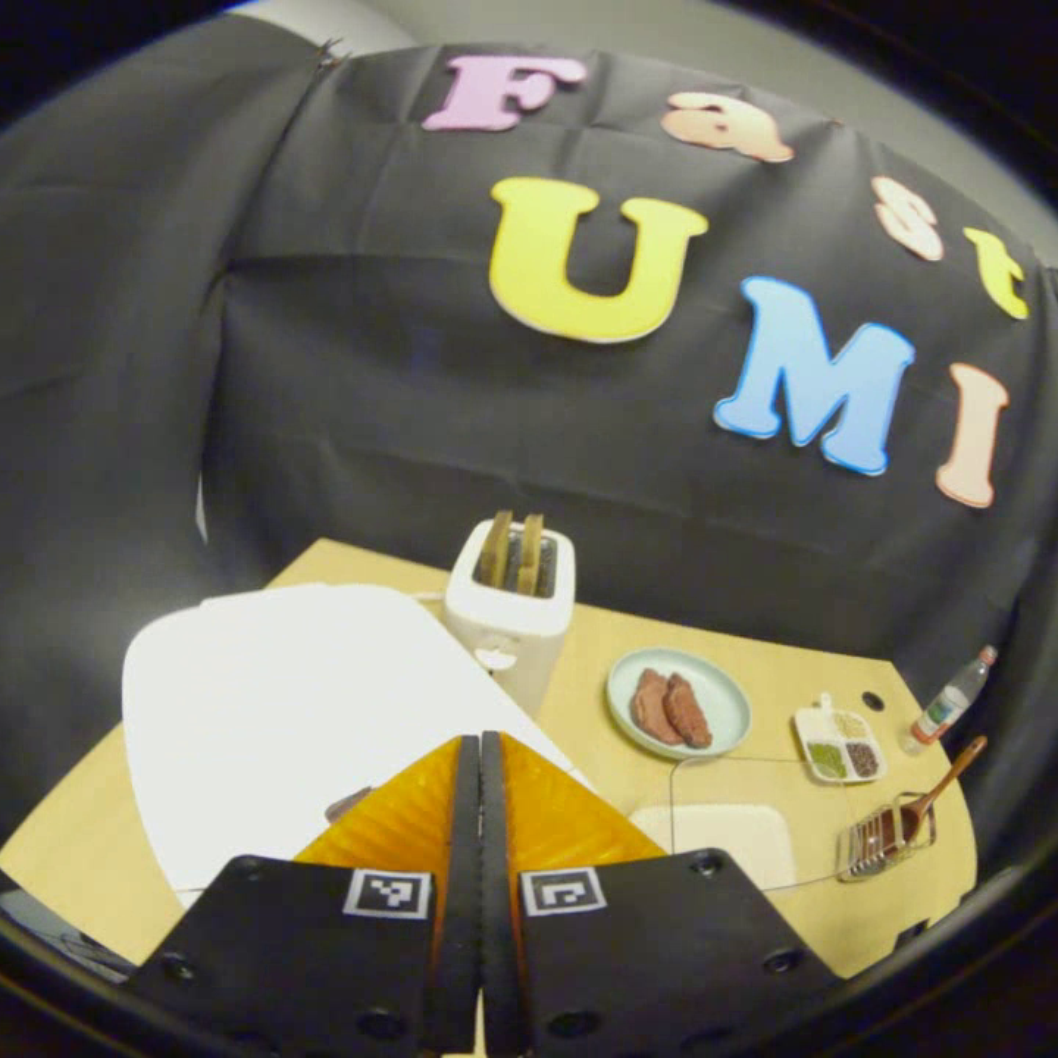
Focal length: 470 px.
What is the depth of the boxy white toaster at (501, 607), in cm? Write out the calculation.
Real size ≈ 13.4 cm
Edge pixels: (447, 588), (565, 631)
Apparent size = √((565 − 447)² + (631 − 588)²) = 126 px
Distance from the camera = focal length × real size ÷ apparent size = 470 × 13.4 ÷ 126 = 50.0 cm
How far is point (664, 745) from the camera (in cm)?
47.6
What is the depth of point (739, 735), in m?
0.48
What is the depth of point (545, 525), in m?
0.81
